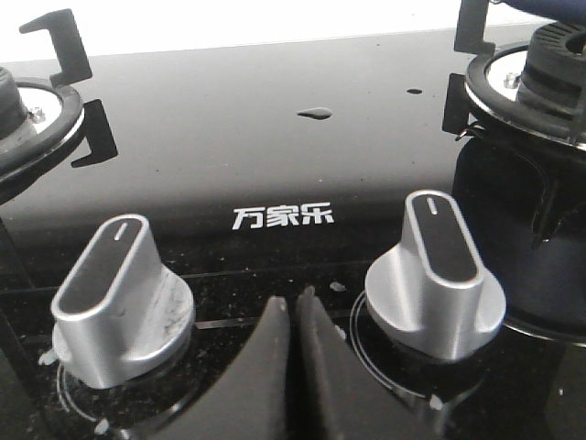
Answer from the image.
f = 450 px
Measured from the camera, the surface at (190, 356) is 15 cm away.
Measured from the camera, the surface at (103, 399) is 14 cm away.
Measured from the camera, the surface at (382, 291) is 14 cm away.
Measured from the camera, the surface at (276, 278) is 18 cm away.
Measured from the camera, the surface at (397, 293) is 14 cm away.
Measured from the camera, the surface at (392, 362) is 15 cm away.
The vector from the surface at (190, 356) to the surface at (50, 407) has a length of 4 cm.
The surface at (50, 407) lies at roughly 14 cm from the camera.
